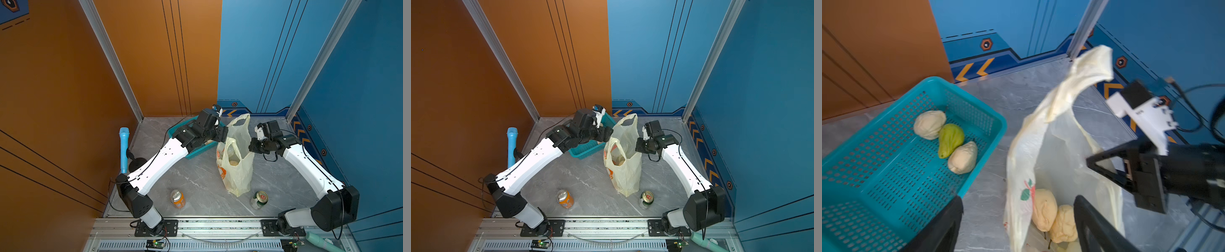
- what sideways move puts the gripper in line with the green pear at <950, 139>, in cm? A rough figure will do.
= 18 left
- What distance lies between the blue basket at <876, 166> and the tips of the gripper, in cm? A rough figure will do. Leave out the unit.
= 43
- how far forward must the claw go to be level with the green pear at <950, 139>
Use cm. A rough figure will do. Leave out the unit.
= 25
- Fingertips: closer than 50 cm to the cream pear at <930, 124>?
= yes
